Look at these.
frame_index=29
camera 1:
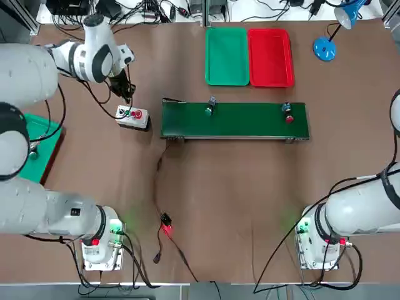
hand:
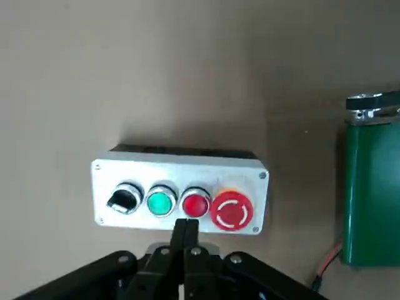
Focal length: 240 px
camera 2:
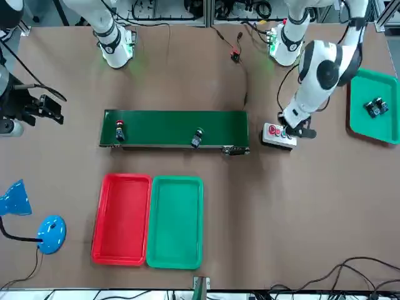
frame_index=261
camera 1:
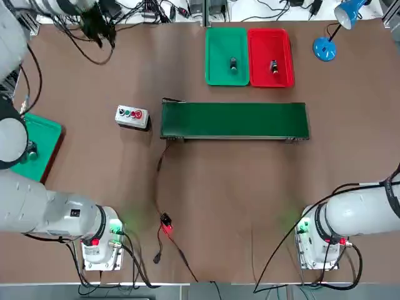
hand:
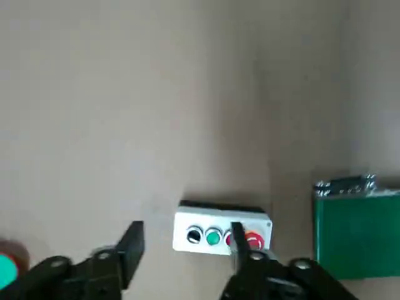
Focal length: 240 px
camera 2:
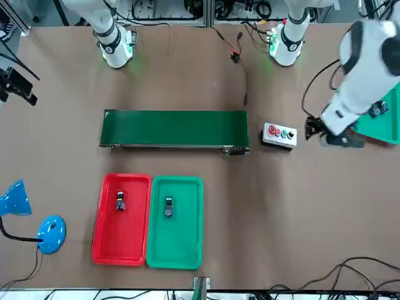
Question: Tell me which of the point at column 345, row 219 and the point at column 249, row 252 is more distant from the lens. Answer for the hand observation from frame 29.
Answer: the point at column 249, row 252

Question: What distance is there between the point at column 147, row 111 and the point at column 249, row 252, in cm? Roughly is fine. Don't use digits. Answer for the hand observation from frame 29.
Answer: twenty-three centimetres

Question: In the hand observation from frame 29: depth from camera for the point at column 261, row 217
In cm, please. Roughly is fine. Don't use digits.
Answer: twenty-four centimetres

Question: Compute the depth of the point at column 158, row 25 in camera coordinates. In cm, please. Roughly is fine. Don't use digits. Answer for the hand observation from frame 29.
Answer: twenty-six centimetres

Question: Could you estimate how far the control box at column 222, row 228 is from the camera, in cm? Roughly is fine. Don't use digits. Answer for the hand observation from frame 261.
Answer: forty-two centimetres

